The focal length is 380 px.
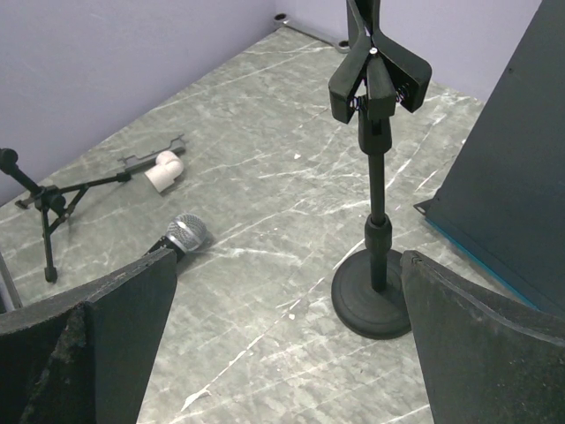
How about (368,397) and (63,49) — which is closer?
(368,397)

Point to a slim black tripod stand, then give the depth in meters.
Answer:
(48, 204), 0.568 meters

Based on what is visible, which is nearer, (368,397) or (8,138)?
(368,397)

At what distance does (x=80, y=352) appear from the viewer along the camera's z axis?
0.089 metres

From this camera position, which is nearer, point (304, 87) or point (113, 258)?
point (113, 258)

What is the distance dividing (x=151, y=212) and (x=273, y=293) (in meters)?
0.246

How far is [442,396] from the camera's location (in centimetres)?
10.3

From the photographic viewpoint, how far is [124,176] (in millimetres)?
640

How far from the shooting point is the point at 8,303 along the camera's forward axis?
54.5 centimetres

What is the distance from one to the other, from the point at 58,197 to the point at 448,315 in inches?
23.90

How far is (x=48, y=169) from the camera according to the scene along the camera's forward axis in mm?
739

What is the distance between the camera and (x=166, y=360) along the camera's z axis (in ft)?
1.479

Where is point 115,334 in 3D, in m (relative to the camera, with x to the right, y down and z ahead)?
(-0.045, 0.033, 0.105)

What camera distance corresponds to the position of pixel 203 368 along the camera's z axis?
0.436m

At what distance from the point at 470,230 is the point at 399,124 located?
0.239 meters

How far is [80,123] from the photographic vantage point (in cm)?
73.0

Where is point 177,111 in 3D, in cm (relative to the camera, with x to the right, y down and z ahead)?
(-19.7, -19.0, 73.3)

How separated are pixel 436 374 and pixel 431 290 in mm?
24
